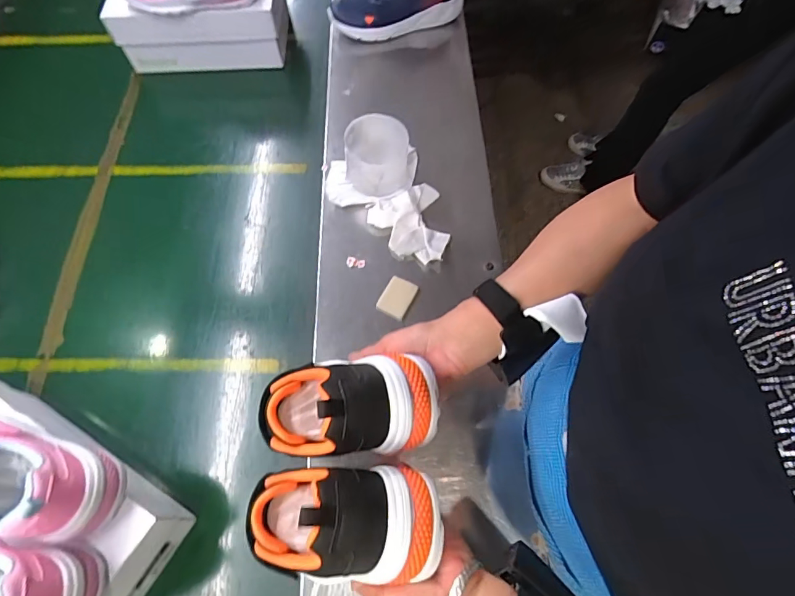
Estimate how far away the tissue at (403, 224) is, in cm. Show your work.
Edge pixels: (396, 194), (424, 266)
Physical size ≈ 11.7 cm
Size in the image = √((424 - 396)² + (266 - 194)²) = 77 px
Focal length ≈ 440 px
Distance from the camera = focal length · physical size / size in the image = 440 · 11.7 / 77 = 66.9 cm
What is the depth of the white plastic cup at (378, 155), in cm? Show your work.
Edge pixels: (378, 113), (378, 197)
Physical size ≈ 12.9 cm
Size in the image = 197 - 113 = 84 px
Distance from the camera = focal length · physical size / size in the image = 440 · 12.9 / 84 = 67.6 cm
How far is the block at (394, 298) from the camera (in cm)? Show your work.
Edge pixels: (406, 280), (387, 315)
Physical size ≈ 5.6 cm
Size in the image = √((406 - 387)² + (315 - 280)²) = 40 px
Distance from the camera = focal length · physical size / size in the image = 440 · 5.6 / 40 = 61.6 cm
